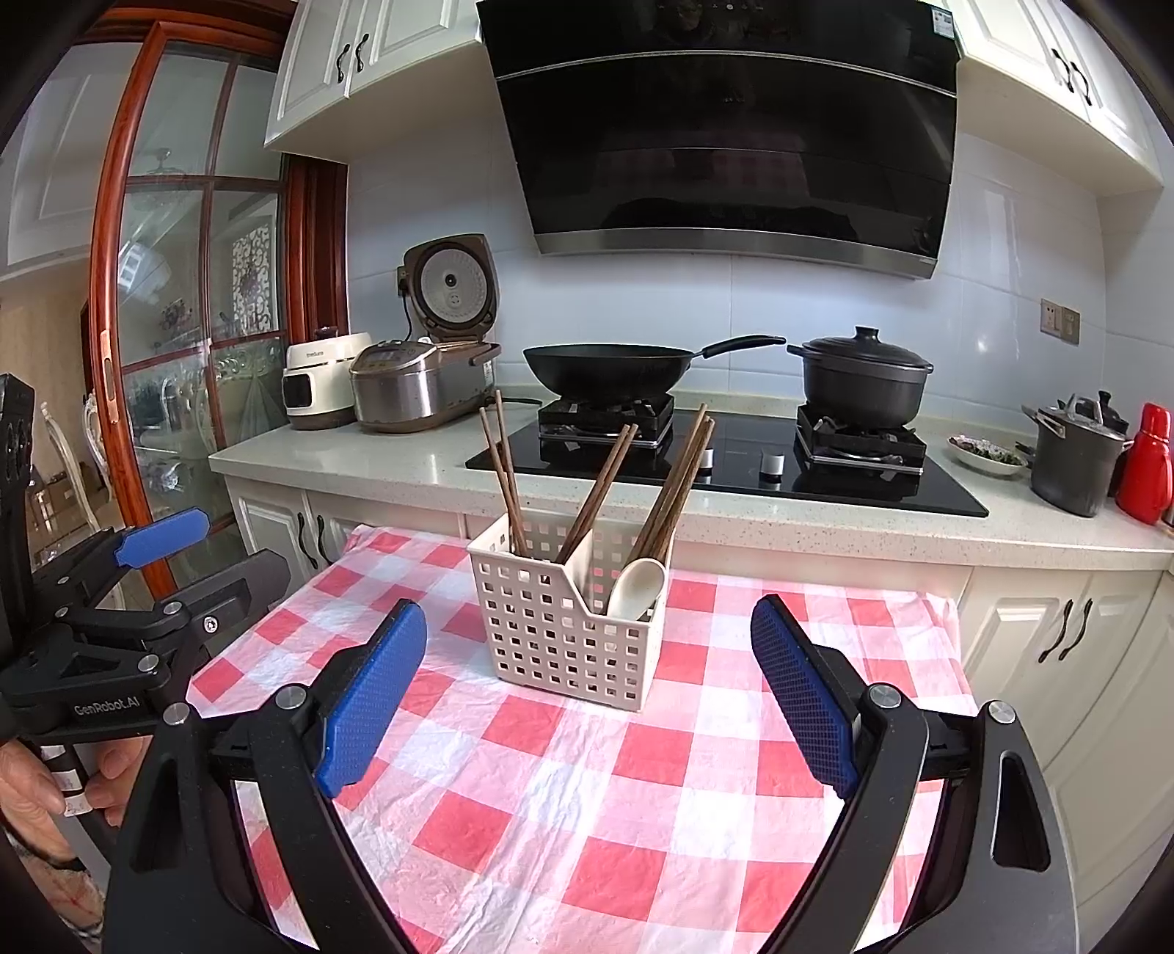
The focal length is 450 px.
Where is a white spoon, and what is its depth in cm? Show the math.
Location: (642, 581)
Edge pixels: (615, 581), (659, 598)
Apparent size = sqrt((659 - 615)^2 + (598 - 581)^2) = 47 px
Physical size: about 3.7 cm
Distance = focal length * physical size / apparent size = 450 * 3.7 / 47 = 35.4 cm
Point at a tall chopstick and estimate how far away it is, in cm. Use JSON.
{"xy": [609, 472], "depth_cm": 38.5}
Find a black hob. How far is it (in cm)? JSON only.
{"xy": [739, 442], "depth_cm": 77.3}
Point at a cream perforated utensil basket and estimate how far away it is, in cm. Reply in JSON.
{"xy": [552, 637], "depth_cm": 35.4}
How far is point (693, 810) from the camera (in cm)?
26.4
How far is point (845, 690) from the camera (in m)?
0.076
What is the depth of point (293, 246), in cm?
107.3
